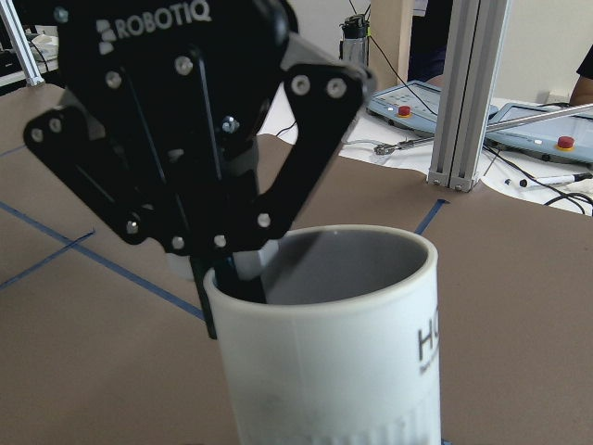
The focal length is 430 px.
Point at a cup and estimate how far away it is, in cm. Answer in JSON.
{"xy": [330, 363], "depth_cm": 14.4}
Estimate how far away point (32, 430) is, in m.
0.367
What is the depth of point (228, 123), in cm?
14.5
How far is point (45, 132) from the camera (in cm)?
15.8
